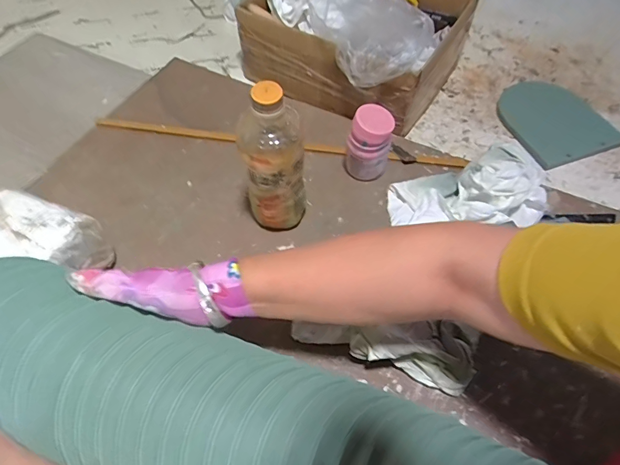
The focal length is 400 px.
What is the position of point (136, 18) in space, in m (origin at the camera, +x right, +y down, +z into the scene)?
(-0.358, -0.442, 0.828)

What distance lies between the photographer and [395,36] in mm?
545

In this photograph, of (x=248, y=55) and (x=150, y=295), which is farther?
(x=248, y=55)

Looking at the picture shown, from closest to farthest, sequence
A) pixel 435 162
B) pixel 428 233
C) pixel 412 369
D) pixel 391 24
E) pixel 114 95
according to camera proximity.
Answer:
pixel 428 233, pixel 412 369, pixel 391 24, pixel 435 162, pixel 114 95

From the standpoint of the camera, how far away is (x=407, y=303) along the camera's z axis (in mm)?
302

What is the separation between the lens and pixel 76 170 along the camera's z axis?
58.6 centimetres

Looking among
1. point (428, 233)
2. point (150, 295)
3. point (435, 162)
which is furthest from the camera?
point (435, 162)

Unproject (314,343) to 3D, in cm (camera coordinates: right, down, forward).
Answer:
(0.5, 12.4, 44.7)

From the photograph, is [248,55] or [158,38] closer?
[248,55]

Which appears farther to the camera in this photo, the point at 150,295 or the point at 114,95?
the point at 114,95

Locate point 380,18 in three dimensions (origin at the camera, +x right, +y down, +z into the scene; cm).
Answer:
(9.5, -28.8, 54.1)

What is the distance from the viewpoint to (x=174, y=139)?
0.622m

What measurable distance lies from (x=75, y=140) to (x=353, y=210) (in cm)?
44.3

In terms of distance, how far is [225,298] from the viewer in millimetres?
339

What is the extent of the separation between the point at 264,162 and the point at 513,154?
0.339 meters

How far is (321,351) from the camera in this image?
0.444m

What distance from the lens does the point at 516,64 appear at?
0.738 meters

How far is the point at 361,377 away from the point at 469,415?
4.45 inches

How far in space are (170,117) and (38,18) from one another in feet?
1.457

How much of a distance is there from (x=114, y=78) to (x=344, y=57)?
418mm

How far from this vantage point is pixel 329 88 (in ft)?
2.073

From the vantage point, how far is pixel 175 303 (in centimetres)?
33.5

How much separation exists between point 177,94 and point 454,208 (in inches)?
19.63
